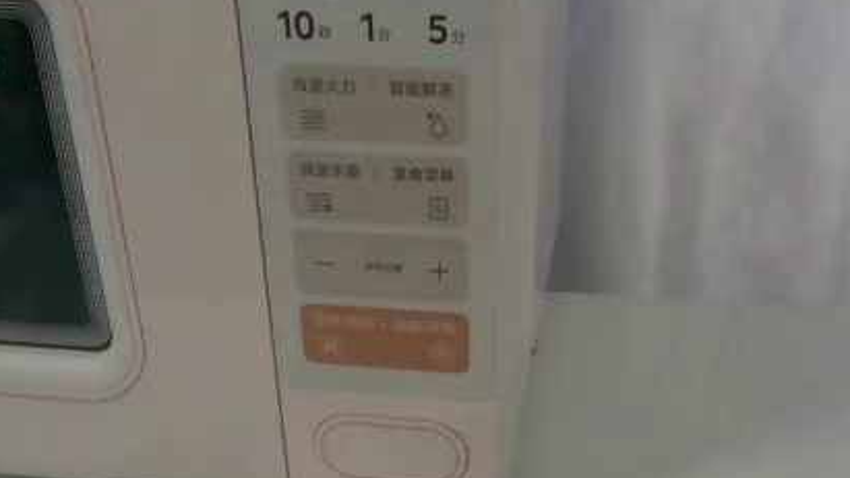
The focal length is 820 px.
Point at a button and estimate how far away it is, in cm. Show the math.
Position in the image: (393, 450)
Edges: (312, 443), (467, 456)
Size in pixels = √((467 − 312)² + (456 − 443)²) = 156 px
True size ≈ 5.8 cm
Distance = focal length × true size / size in pixels = 820 × 5.8 / 156 = 30.5 cm
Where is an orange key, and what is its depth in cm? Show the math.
Position in the image: (385, 340)
Edges: (303, 333), (468, 344)
Size in pixels = √((468 − 303)² + (344 − 333)²) = 165 px
True size ≈ 5.8 cm
Distance = focal length × true size / size in pixels = 820 × 5.8 / 165 = 28.8 cm
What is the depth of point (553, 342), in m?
0.477
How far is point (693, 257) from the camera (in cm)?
61.1
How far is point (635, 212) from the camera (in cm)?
60.0
